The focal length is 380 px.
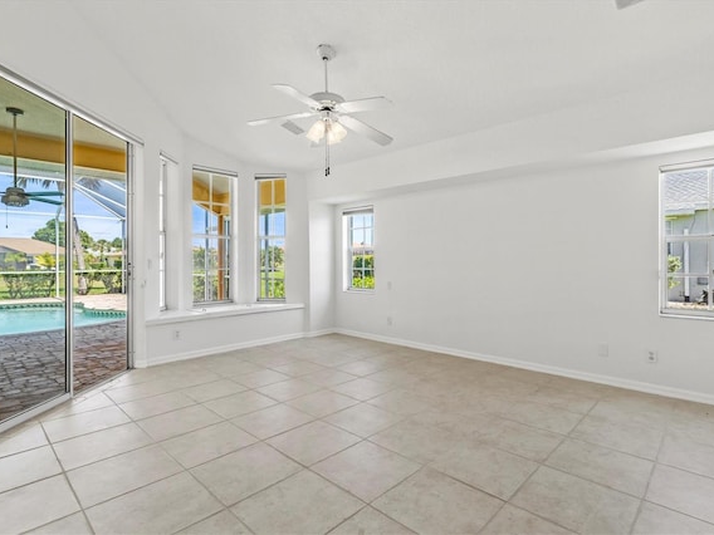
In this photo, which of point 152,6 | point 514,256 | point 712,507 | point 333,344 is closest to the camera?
point 712,507

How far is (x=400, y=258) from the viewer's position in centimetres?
582

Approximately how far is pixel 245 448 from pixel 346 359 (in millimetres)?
2435

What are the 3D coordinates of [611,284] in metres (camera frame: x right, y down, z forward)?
(2.67, 0.18, 3.90)

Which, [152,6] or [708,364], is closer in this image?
[152,6]

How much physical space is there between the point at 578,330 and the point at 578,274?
2.04 ft

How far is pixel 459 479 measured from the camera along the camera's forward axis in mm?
2183

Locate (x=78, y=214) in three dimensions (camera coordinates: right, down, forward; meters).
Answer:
(-2.84, -0.55, 3.98)

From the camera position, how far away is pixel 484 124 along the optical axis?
14.0 ft

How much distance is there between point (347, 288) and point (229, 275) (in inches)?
78.1

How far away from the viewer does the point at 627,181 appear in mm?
3781

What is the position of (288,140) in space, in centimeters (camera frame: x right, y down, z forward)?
(-89, -168, 503)

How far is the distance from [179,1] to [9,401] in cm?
334

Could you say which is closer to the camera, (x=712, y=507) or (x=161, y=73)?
(x=712, y=507)

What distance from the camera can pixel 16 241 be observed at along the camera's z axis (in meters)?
3.14

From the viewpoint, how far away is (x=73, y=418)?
3.07 meters

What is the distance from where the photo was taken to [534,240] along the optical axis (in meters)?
4.44

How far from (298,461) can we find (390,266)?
12.7ft

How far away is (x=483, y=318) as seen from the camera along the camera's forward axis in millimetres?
4905

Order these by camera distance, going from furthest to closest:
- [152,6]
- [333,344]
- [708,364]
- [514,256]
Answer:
[333,344]
[514,256]
[708,364]
[152,6]

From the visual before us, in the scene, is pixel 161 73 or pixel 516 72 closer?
pixel 516 72

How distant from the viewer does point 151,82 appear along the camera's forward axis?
404 cm

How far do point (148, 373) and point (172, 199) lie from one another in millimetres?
2406
